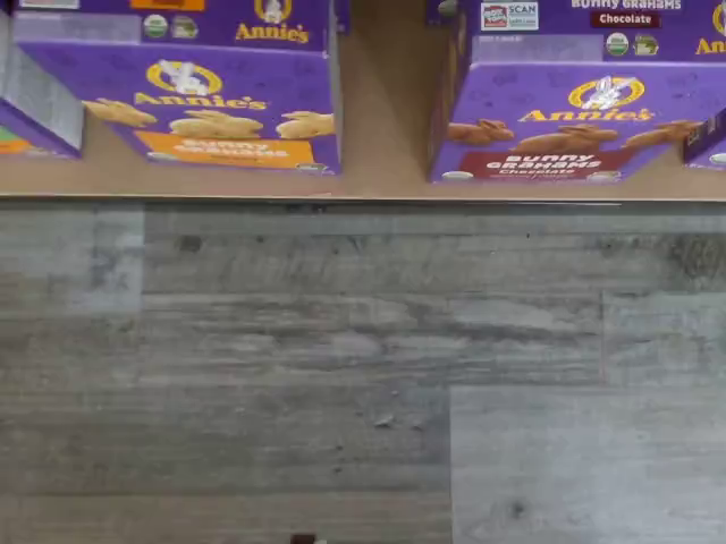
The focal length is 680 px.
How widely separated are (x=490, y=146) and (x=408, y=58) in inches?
5.42

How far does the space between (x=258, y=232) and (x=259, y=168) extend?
8.7 centimetres

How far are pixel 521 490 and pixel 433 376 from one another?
11.0cm

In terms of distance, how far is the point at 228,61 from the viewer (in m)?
0.307

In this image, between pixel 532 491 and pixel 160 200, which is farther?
pixel 532 491

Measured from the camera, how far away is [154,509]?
531 mm

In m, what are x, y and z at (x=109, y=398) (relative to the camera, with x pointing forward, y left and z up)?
(0.540, 0.207, -0.089)

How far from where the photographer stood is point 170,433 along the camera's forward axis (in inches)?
21.15

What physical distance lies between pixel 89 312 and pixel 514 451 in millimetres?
354

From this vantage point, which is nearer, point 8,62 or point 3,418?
point 8,62

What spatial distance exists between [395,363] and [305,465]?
0.348 feet

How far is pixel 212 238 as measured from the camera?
1.821 feet

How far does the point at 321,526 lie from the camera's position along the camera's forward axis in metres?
0.531

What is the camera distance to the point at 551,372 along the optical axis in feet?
1.796

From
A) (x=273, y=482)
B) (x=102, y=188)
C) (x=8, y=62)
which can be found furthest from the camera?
(x=273, y=482)

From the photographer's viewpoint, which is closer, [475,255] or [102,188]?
[102,188]

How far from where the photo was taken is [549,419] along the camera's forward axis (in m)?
0.543

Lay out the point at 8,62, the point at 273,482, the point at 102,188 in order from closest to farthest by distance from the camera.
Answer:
the point at 8,62, the point at 102,188, the point at 273,482

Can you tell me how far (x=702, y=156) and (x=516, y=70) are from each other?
23.9cm

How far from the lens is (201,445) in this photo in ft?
1.760

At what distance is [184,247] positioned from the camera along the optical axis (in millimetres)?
554

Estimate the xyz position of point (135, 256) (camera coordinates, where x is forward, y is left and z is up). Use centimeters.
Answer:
(55.2, 19.1, 2.2)

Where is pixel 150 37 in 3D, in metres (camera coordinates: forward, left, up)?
(0.296, 0.096, 0.106)
